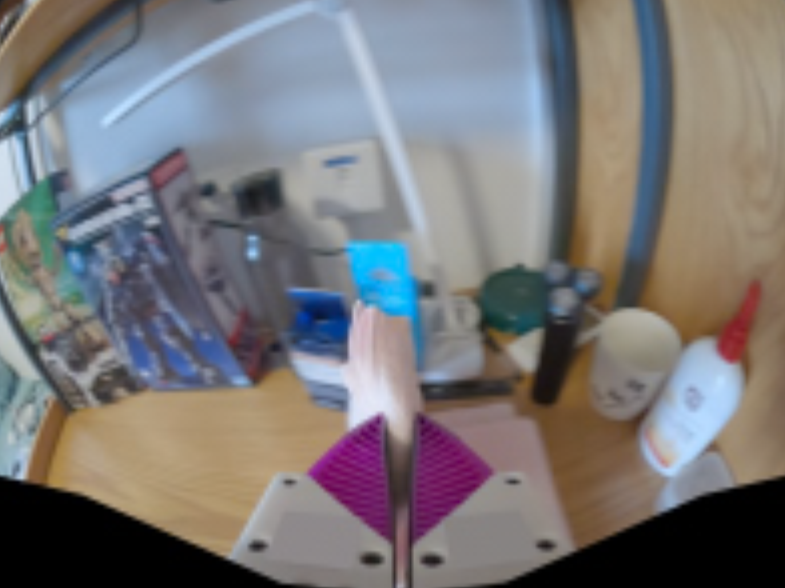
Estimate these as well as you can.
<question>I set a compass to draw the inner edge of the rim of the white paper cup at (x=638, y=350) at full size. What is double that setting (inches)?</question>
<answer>3.5 inches</answer>
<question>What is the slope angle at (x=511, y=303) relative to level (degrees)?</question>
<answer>1 degree</answer>
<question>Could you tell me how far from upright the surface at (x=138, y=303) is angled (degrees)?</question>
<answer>3 degrees</answer>
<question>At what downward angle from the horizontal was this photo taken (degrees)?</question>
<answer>36 degrees</answer>
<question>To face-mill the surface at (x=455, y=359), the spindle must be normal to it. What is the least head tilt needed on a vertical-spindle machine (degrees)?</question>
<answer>13 degrees</answer>
